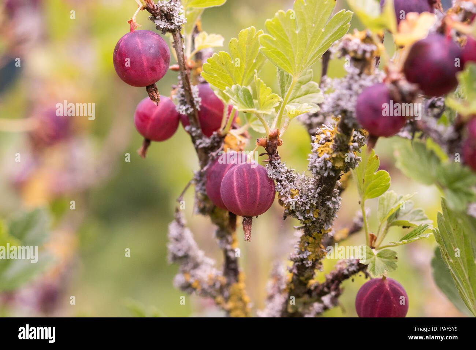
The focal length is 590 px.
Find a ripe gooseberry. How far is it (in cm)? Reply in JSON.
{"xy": [247, 192], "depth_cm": 16.5}
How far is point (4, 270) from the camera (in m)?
0.233
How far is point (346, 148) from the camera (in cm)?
16.2
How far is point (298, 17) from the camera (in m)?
0.159
